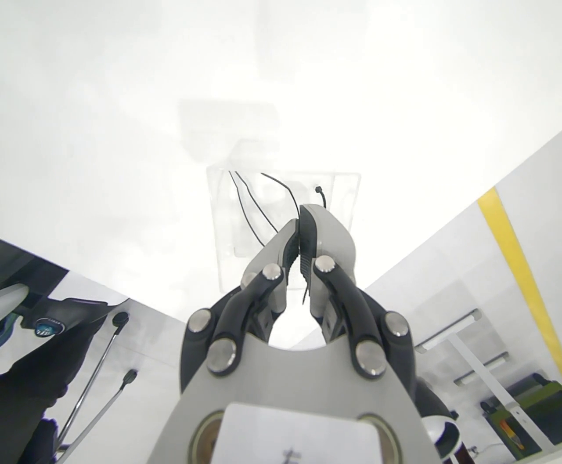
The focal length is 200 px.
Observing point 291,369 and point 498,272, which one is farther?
point 498,272

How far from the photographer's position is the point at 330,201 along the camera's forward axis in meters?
0.172

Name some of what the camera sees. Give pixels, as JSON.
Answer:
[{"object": "clear tray", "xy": [347, 205]}, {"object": "thin black zip tie", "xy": [304, 292]}]

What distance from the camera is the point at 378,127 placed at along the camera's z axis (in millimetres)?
152

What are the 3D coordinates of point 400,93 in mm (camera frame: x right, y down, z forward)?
(76, -92, 145)

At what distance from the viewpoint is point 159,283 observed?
18.3cm

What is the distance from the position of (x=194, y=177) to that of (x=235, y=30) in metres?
0.098

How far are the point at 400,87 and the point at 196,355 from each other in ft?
0.633

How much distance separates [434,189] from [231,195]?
18.2 centimetres

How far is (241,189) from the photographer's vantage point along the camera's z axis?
15.8 cm

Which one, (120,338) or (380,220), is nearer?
(380,220)

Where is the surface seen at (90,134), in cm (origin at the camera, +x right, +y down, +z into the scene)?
(-13.9, -5.5, 13.1)

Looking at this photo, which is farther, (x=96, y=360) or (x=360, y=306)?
(x=96, y=360)

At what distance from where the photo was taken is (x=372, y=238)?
193 millimetres

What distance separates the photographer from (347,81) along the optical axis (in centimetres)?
13.8

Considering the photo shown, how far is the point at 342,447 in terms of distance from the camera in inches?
1.64

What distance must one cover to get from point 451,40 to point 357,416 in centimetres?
21.3

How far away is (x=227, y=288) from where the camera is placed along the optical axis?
0.636 feet
